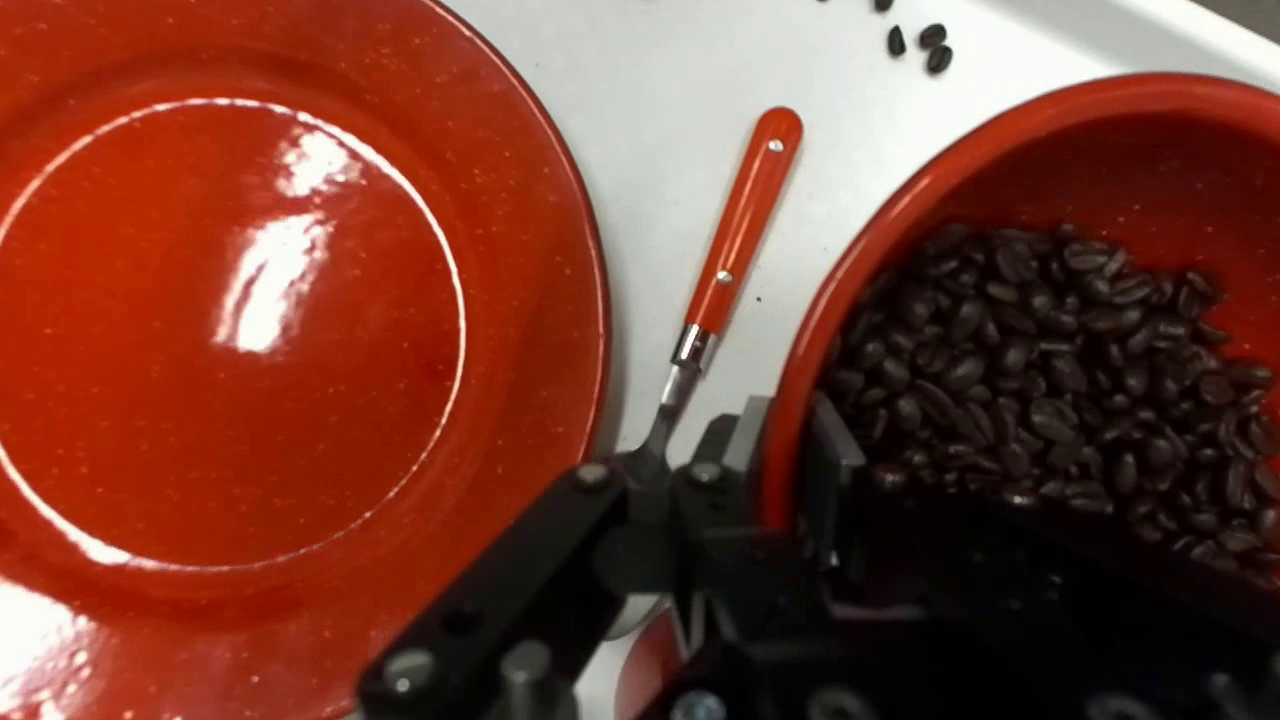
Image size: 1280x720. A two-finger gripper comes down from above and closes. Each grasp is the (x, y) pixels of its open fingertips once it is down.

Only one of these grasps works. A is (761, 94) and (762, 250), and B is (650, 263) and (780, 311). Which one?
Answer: B

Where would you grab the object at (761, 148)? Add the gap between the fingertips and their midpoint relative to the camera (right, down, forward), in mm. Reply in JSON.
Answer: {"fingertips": [[672, 260], [766, 298]], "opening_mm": 37, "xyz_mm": [28, -29, 262]}

